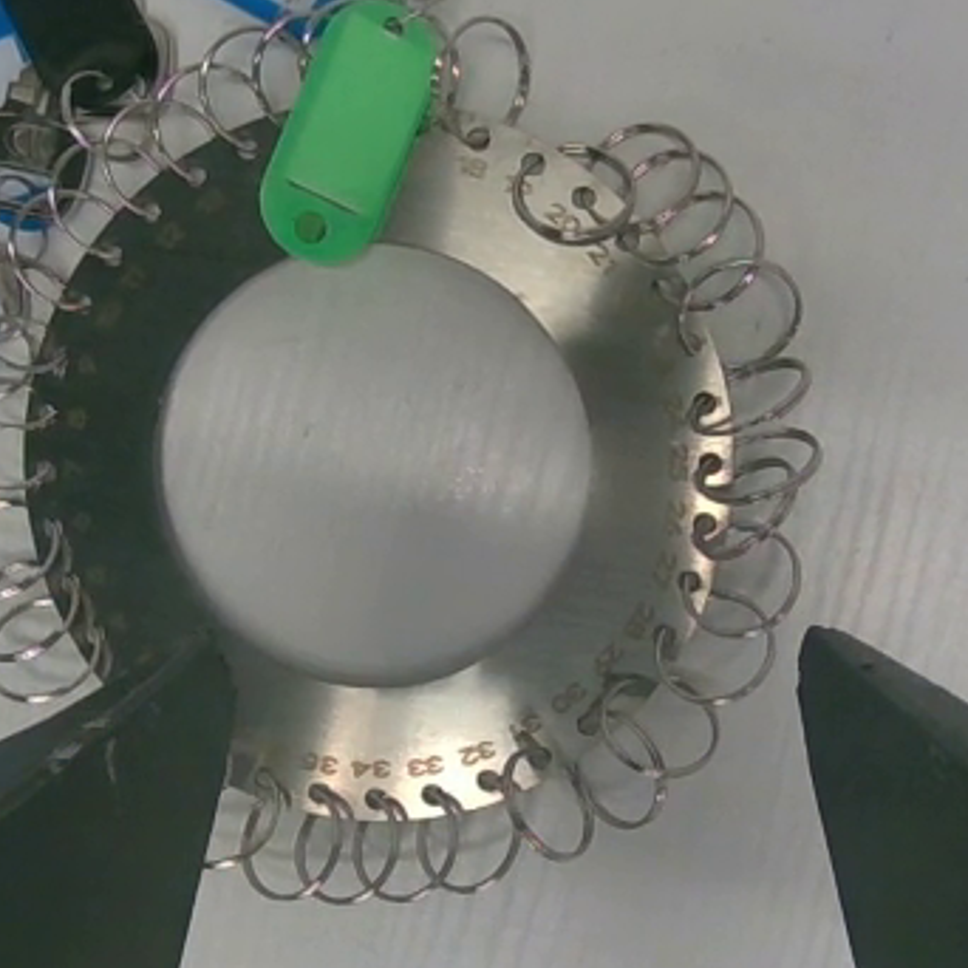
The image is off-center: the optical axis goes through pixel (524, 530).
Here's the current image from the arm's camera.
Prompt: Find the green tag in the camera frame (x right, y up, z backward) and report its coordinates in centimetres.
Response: (-3.4, 6.5, -20.1)

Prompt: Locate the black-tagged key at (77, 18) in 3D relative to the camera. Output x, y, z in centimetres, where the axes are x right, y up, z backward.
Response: (-8.6, 9.9, -21.1)

